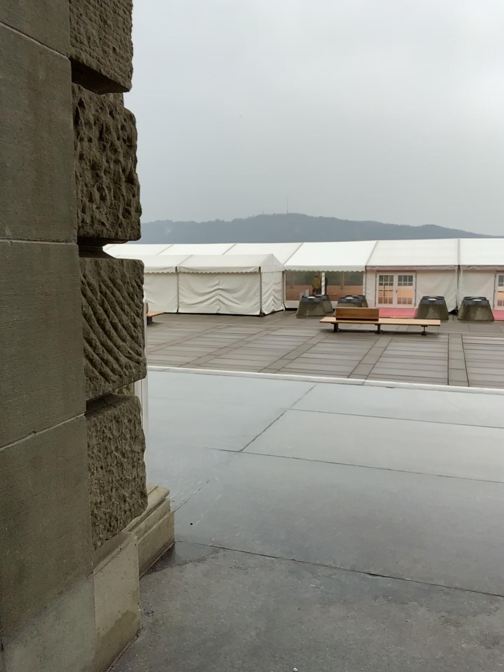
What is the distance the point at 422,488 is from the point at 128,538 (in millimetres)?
2093

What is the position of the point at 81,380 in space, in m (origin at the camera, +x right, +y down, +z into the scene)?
(-0.51, 0.14, 1.67)

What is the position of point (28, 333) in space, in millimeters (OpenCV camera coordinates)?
(-584, -2, 1460)

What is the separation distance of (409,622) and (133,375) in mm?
1449

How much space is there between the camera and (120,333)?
6.24 ft

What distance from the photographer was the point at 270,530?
9.71ft

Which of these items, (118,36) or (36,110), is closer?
(36,110)

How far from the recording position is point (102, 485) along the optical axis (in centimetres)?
185

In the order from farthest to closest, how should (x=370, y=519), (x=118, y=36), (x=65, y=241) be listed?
(x=370, y=519)
(x=118, y=36)
(x=65, y=241)

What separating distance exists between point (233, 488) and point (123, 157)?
91.2 inches

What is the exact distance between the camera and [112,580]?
197cm

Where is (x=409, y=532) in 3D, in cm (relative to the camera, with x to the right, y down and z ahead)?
(82, 104, 293)

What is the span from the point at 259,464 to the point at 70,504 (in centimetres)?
240

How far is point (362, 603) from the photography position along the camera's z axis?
2.32 meters

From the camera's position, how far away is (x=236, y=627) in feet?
7.11

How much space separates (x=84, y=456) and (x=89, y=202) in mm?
779

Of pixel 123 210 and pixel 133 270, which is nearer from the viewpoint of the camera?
pixel 123 210

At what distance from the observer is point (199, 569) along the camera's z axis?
8.50 ft

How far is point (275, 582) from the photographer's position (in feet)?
8.13

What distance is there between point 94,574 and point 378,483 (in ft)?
7.25

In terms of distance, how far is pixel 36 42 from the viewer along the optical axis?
4.71 ft

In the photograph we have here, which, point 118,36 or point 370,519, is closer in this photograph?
point 118,36

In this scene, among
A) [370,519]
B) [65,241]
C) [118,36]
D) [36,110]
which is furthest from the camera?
[370,519]
